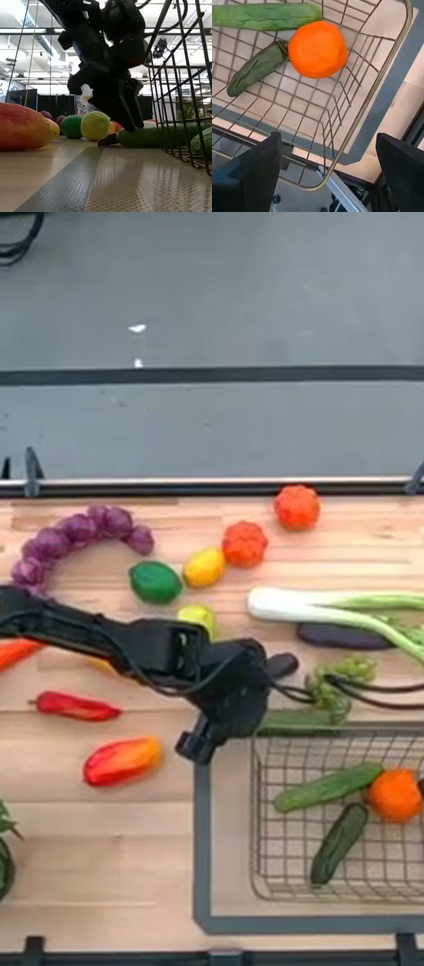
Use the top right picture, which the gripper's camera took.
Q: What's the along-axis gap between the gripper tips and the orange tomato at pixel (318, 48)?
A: About 13.7cm.
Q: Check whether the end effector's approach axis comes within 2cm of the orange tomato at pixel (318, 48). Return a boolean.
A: False
